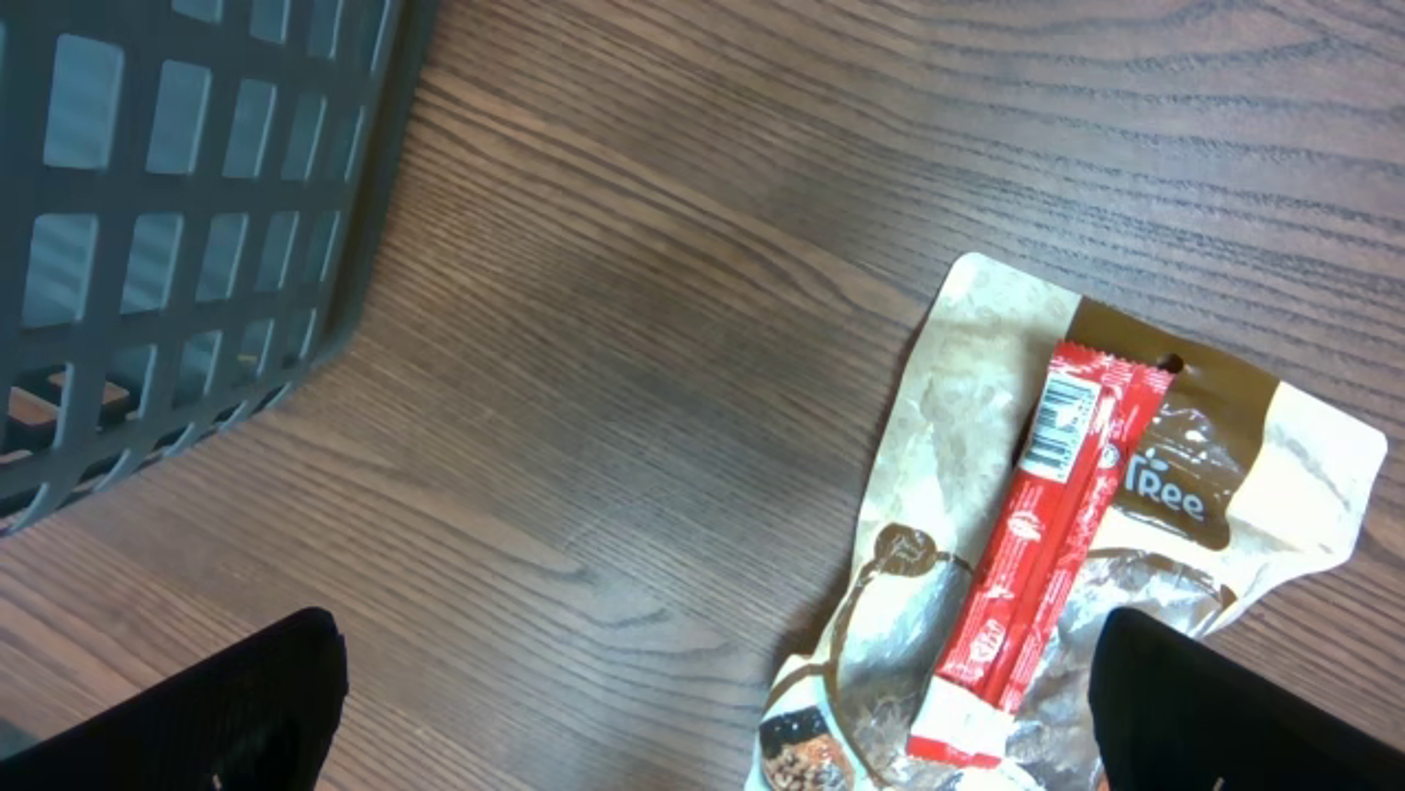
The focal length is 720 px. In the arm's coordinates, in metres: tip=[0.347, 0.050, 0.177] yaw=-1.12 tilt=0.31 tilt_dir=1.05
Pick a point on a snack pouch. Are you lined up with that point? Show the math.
Snack pouch: at (1232, 517)
Where the gripper would land: (789, 392)
Offset right in the picture: about 0.147 m
Offset up in the picture: about -0.030 m
Picture right, in the arm's axes = (cos(yaw), sin(yaw)) = (cos(-1.12), sin(-1.12)) = (0.436, -0.900)
Picture up, in the arm's axes = (-sin(yaw), cos(yaw)) = (0.900, 0.436)
Move = offset right * picture right + offset up * picture up = 0.147 * (0.436, -0.900) + (-0.030) * (0.900, 0.436) = (0.037, -0.145) m
Target = tip + move = (0.347, 0.050) + (0.037, -0.145) = (0.384, -0.095) m
Length of the move = sqrt(0.037^2 + (-0.145)^2) = 0.150 m
Lined up (within 0.02 m)? 0.150 >= 0.02, so no
